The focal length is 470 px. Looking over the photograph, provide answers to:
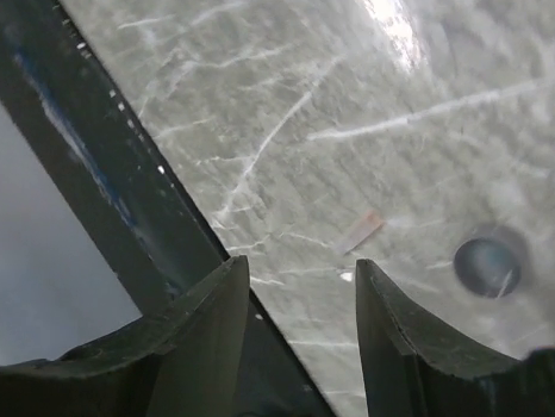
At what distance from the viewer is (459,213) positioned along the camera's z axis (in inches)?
8.66

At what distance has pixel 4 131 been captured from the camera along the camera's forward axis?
1.400ft

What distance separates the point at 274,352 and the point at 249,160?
0.441ft

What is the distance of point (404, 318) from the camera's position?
3.59 inches

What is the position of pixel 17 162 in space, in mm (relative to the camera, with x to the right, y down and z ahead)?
(-229, -41, 431)

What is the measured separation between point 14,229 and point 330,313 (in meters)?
0.347

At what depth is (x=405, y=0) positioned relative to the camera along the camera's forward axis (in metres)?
0.204

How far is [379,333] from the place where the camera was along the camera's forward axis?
0.089 meters

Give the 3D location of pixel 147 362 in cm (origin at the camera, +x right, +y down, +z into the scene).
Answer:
(-1.9, 2.3, 7.0)

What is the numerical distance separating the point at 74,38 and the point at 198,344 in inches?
12.35

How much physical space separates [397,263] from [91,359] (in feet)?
0.650

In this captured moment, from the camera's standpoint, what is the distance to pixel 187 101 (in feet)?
0.977

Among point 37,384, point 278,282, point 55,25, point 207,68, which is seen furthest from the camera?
point 55,25

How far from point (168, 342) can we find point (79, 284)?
395 millimetres

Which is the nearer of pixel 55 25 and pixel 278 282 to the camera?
pixel 278 282

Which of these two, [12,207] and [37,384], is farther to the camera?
[12,207]

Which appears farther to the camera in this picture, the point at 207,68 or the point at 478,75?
the point at 207,68

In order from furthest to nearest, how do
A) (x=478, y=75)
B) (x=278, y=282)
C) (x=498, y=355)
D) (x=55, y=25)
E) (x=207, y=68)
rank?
(x=55, y=25) → (x=278, y=282) → (x=207, y=68) → (x=478, y=75) → (x=498, y=355)

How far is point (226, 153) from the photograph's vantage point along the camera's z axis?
293 mm

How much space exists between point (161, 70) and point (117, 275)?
181mm

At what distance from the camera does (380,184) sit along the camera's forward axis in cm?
23.9

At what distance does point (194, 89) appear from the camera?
29.2 centimetres

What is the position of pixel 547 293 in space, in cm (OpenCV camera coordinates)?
(12.5, 4.0, 20.7)
